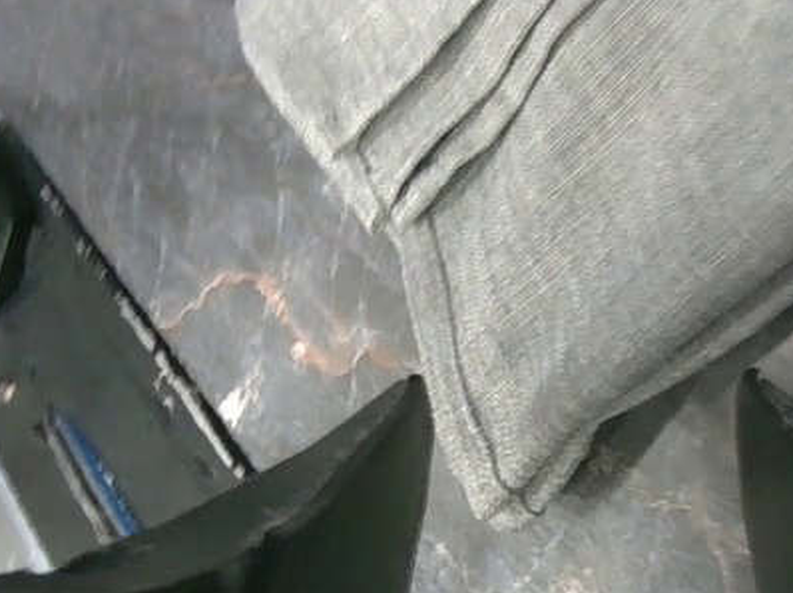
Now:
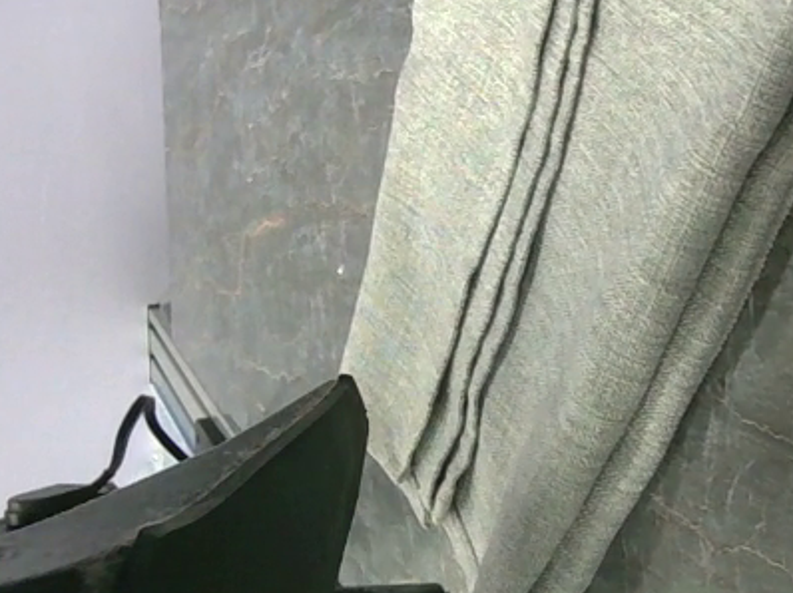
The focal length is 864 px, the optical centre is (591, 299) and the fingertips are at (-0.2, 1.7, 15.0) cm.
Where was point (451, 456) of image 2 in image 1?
[456, 130]
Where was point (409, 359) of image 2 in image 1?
out of view
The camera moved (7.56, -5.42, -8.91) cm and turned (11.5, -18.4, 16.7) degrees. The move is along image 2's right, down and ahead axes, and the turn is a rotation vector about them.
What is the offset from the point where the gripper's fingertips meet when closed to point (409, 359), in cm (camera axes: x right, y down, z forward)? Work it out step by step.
Same point in image 1: out of view, so can't triangulate
Estimated depth ≈ 30.7 cm
Right of the camera = (x - centre x) · depth / focal length = (409 - 591) · 30.7 / 864 = -6.5 cm
Down from the camera = (y - centre y) · depth / focal length = (359 - 299) · 30.7 / 864 = 2.1 cm
Offset = (right, down, depth) - fingertips = (-6.5, 2.1, 30.7) - (-0.2, 1.7, 15.0) = (-6.3, 0.4, 15.7) cm
Between the fingers? no
